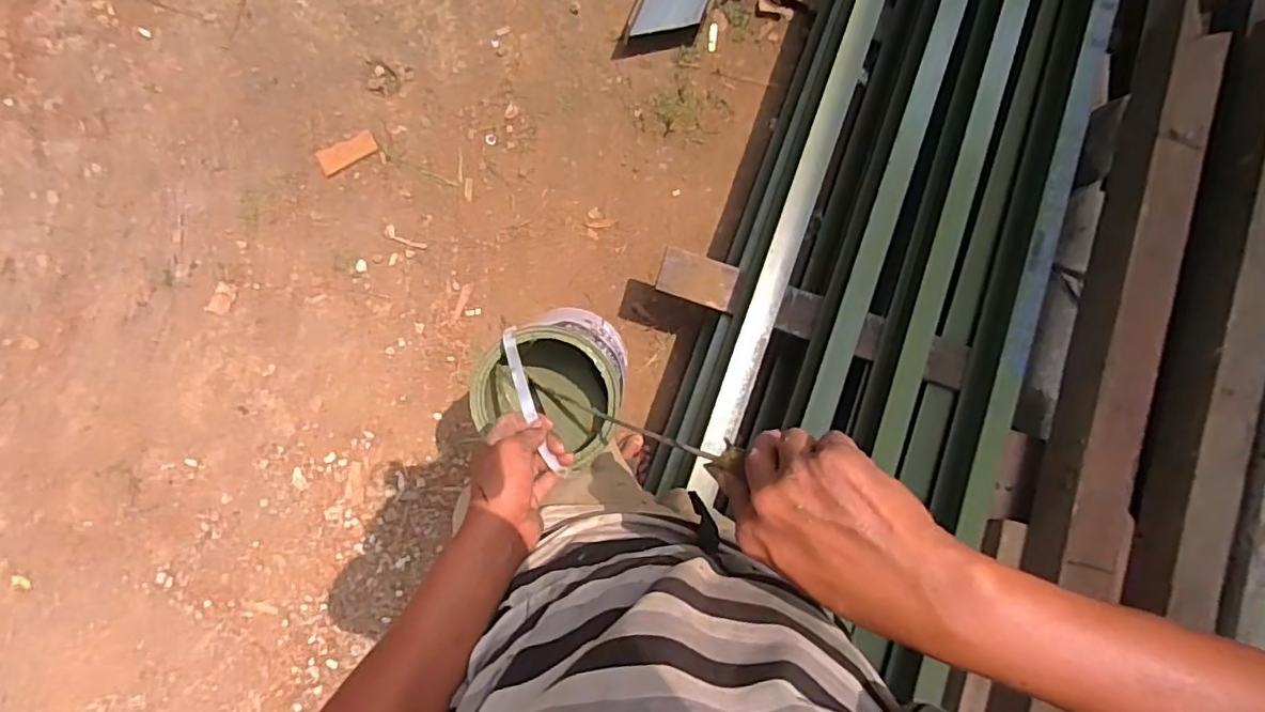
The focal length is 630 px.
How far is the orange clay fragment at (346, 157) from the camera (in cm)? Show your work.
Opposite edges: (319, 165), (376, 141)
Real span ≈ 13.2 cm
Span in the image = √((376 − 319)² + (165 − 141)²) = 62 px
Depth = focal length × real span / span in the image = 630 × 13.2 / 62 = 134.1 cm
